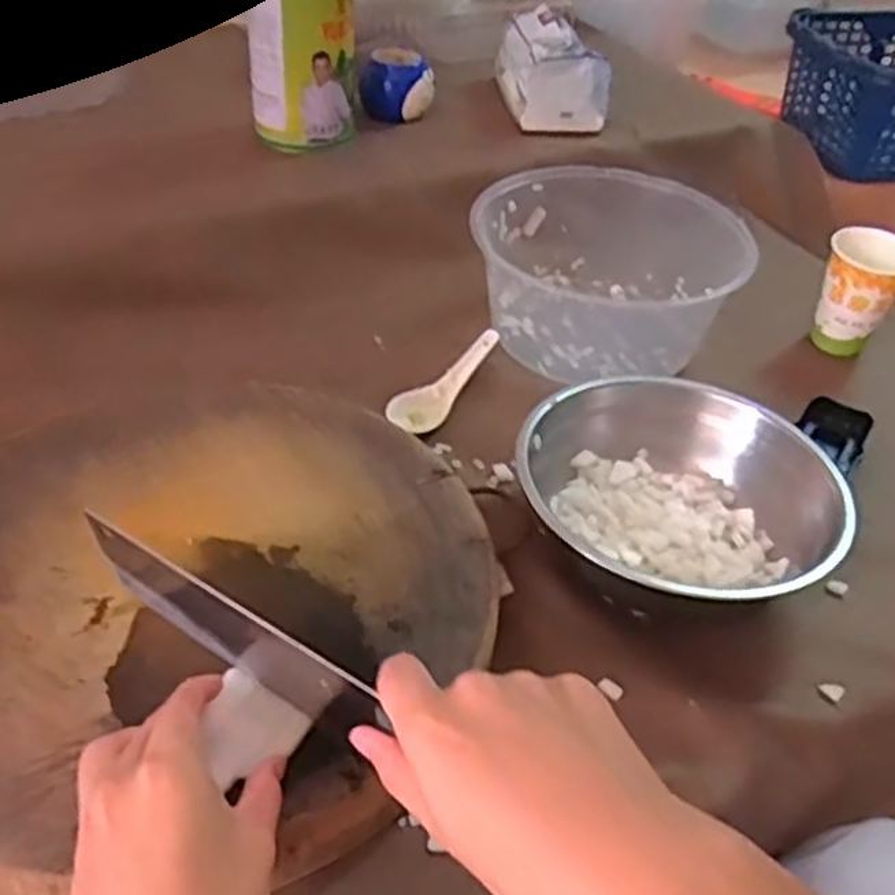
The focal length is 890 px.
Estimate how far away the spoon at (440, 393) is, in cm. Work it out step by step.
Edges: (386, 418), (499, 336)
Actual size across the line of sight ≈ 11.1 cm
Apparent size = √((499 − 386)² + (418 − 336)²) = 140 px
Distance from the camera = focal length × actual size / apparent size = 890 × 11.1 / 140 = 70.6 cm
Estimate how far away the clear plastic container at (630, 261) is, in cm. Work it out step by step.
Edges: (479, 250), (758, 250)
Actual size across the line of sight ≈ 24.6 cm
Apparent size = 758 − 479 = 279 px
Distance from the camera = focal length × actual size / apparent size = 890 × 24.6 / 279 = 78.5 cm
